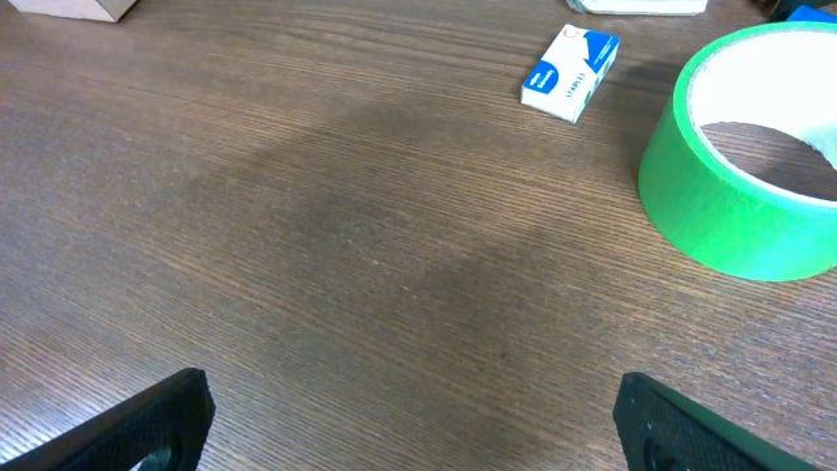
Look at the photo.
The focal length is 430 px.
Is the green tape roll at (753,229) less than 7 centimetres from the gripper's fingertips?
Nope
